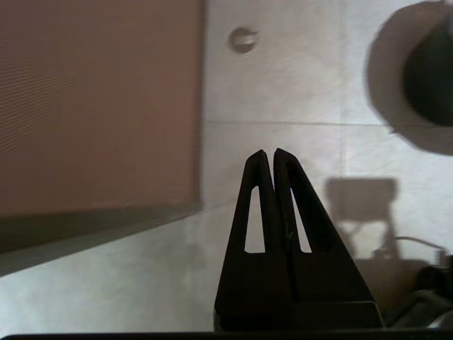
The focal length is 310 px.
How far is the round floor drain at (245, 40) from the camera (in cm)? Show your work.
Actual size ≈ 6.2 cm
Edge pixels: (229, 40), (256, 40)
Size in the image = 256 − 229 = 27 px
Distance from the camera = focal length × actual size / size in the image = 310 × 6.2 / 27 = 71.2 cm
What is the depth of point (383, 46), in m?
0.679
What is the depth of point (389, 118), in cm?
66.1
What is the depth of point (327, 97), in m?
0.671
